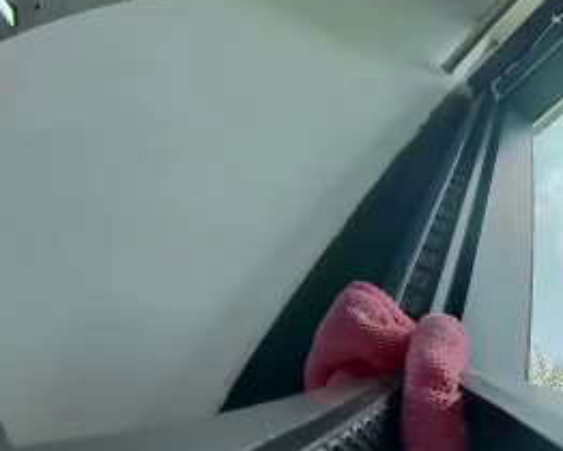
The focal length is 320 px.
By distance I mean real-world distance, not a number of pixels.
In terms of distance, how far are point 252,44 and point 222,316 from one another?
0.22 m

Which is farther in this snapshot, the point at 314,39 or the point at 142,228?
the point at 314,39

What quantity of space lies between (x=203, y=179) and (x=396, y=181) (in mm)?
135

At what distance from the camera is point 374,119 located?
0.910ft

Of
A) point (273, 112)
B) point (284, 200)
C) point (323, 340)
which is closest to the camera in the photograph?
point (323, 340)

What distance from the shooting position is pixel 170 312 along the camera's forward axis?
0.15 meters

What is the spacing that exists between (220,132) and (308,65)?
0.12 meters

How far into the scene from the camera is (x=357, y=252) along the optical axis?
0.614 feet

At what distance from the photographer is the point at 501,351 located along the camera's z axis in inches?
5.06

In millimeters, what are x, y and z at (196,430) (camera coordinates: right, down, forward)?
(-22, 44, 70)

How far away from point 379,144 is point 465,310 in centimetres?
16.5

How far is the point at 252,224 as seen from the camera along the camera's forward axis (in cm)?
18.4

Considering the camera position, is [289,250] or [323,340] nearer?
[323,340]

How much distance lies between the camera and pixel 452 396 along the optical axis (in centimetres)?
8.0

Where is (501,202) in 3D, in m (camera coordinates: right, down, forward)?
(0.155, -0.017, 0.197)

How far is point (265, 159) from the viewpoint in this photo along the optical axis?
21.0cm

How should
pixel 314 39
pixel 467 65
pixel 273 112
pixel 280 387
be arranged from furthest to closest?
pixel 467 65, pixel 314 39, pixel 273 112, pixel 280 387

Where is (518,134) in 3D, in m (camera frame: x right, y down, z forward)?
(0.254, -0.108, 0.286)

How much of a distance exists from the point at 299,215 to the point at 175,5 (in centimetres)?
21.0

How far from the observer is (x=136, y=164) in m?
0.18

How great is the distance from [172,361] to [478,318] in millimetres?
140

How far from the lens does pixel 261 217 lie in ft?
0.61

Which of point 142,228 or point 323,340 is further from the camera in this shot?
point 142,228
